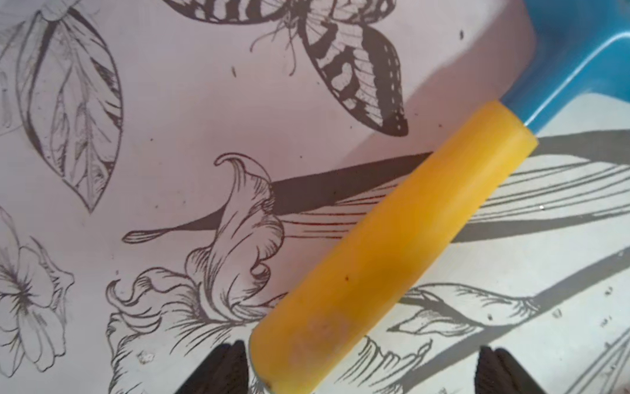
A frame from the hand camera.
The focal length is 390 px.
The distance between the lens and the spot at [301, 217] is one hundred thirty-six millimetres.
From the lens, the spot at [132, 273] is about one hundred fifty-nine millimetres away.
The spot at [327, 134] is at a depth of one hundred twenty-eight millimetres.
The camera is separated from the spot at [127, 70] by one hundred forty-three millimetres.
